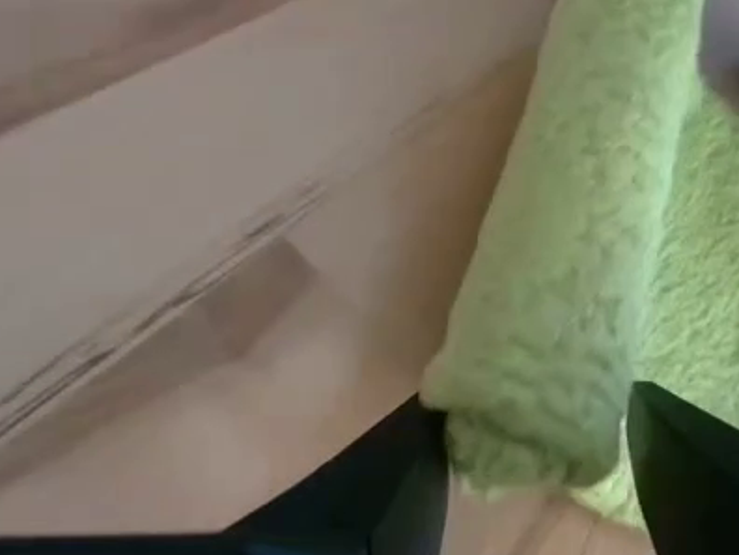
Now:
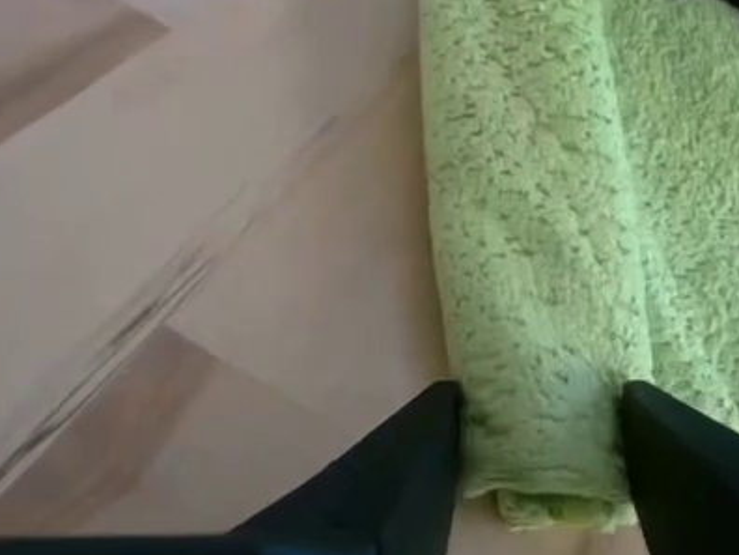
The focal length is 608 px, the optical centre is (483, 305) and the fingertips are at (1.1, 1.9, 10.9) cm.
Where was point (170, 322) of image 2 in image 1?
[288, 235]
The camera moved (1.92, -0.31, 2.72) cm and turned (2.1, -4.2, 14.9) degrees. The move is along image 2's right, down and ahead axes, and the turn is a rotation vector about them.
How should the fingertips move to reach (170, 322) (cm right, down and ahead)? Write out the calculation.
Same point in image 1: (288, 235)
Lens distortion: small
With the camera's turn undone = (288, 235) rotated by (-2.1, 4.2, -14.9) degrees = (328, 304)
Shift in x = 328 − 170 = 158 px
Pixels from centre = 328 − 483 = -155 px
Depth = (focal length × move right − pixels from centre × move ahead) ÷ shift = (608 × 1.92 − (-155) × 2.72) ÷ 158 = (1167.36 − (-421.6)) ÷ 158 = 1588.96 ÷ 158 = 10.1 cm
Right of the camera = (x − centre x) × depth ÷ focal length = (170 − 483) × 10.1 ÷ 608 = -5.2 cm
Down from the camera = (y − centre y) × depth ÷ focal length = (322 − 305) × 10.1 ÷ 608 = 0.3 cm
Offset = (right, down, depth) − fingertips = (-5.2, 0.3, 10.1) − (1.1, 1.9, 10.9) = (-6.3, -1.6, -0.8) cm
Between the fingers? no
